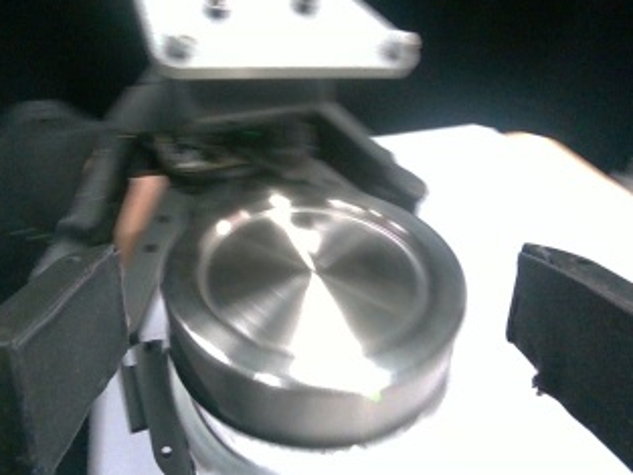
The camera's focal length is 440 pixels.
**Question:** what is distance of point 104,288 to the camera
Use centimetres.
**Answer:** 7.6 cm

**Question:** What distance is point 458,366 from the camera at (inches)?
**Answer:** 13.3 in

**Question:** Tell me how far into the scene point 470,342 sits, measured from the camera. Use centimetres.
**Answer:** 35.5 cm

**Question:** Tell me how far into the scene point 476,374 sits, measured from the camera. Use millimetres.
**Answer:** 334 mm

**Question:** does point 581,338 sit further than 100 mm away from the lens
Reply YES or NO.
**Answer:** NO

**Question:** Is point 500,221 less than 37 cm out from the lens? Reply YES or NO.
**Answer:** NO

